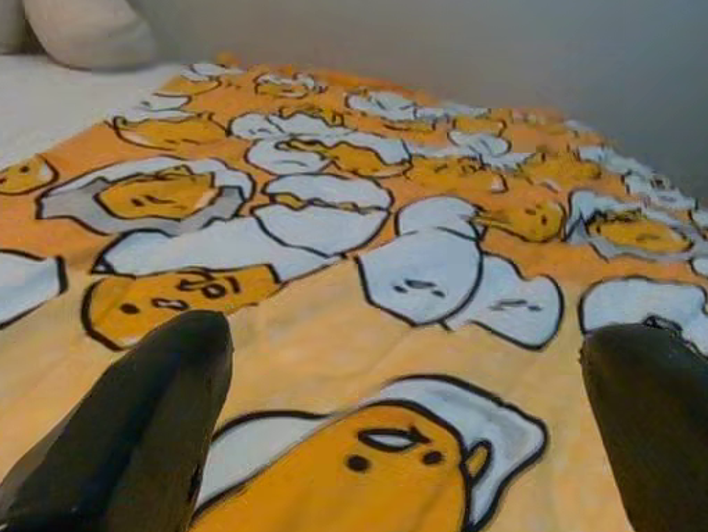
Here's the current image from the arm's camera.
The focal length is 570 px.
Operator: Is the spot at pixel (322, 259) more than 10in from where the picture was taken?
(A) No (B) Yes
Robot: (B) Yes
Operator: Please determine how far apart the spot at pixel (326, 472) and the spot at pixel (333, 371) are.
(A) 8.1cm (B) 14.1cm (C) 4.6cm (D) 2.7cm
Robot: (A) 8.1cm
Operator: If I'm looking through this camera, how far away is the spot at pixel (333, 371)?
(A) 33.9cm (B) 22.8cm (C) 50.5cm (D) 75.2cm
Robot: (A) 33.9cm
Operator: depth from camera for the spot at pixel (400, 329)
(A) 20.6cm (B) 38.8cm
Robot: (B) 38.8cm
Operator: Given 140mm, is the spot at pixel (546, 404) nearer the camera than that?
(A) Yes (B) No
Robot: (B) No
